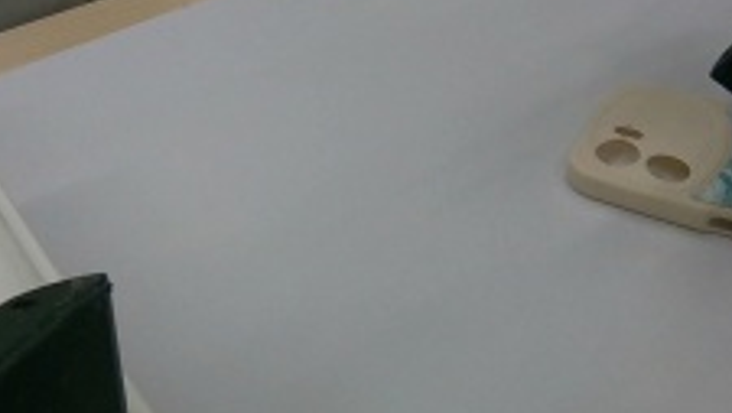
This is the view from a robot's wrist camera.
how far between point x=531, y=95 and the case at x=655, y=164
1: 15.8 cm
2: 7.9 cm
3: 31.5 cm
2: 7.9 cm

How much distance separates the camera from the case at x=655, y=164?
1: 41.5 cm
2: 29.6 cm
2: 29.6 cm

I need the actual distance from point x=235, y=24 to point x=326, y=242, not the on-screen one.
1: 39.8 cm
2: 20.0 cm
2: 20.0 cm

